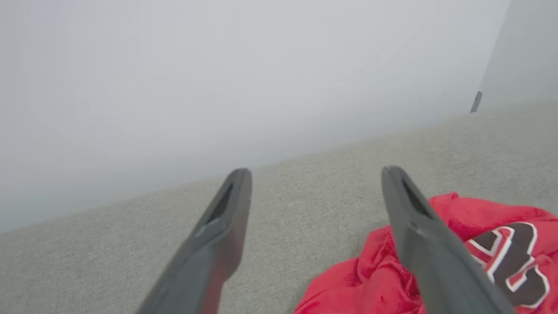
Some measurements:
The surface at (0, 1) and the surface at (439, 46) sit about 59.9 centimetres from each other.
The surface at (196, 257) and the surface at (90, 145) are 44.8 centimetres apart.
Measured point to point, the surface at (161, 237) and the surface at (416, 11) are 47.6 centimetres apart.
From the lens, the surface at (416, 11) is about 48.1 centimetres away.
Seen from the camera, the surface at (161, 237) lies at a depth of 35.4 centimetres.
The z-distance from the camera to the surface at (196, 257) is 7.8 centimetres.
